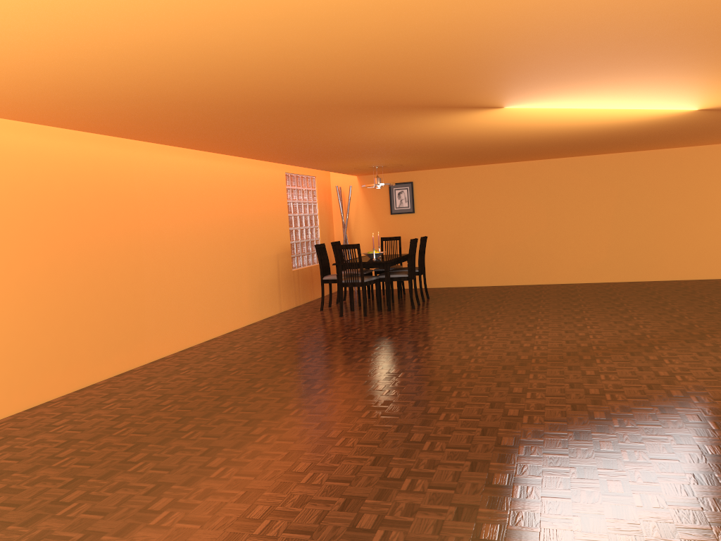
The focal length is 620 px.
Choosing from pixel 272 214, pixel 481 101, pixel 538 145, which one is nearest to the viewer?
pixel 481 101

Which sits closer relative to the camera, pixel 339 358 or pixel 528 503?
pixel 528 503

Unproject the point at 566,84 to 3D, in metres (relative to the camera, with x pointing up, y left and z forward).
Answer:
(1.02, -1.13, 3.43)

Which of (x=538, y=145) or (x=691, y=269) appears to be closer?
(x=538, y=145)

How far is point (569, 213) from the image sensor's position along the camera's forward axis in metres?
8.50

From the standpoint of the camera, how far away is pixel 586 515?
212 cm

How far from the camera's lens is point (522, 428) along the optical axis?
3003 mm

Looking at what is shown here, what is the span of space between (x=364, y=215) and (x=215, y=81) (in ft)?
21.6

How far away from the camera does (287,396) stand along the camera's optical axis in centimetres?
385

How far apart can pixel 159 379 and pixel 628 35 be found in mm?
3667

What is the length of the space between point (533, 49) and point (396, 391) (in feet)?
6.88

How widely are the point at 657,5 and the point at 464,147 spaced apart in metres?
4.17

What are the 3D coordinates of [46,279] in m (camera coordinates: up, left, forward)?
(-0.06, 2.08, 4.12)

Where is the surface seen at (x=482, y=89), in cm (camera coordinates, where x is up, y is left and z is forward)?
(99, -67, 341)

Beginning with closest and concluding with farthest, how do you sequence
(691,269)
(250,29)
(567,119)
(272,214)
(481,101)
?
1. (250,29)
2. (481,101)
3. (567,119)
4. (272,214)
5. (691,269)

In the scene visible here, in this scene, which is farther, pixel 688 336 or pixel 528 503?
pixel 688 336

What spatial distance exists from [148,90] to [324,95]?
0.88 metres

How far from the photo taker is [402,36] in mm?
2320

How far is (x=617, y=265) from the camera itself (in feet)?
27.5

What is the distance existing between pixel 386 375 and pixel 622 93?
2320mm

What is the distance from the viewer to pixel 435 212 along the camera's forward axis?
9037mm

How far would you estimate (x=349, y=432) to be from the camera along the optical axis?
3.12 meters

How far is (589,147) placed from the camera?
7.21 metres
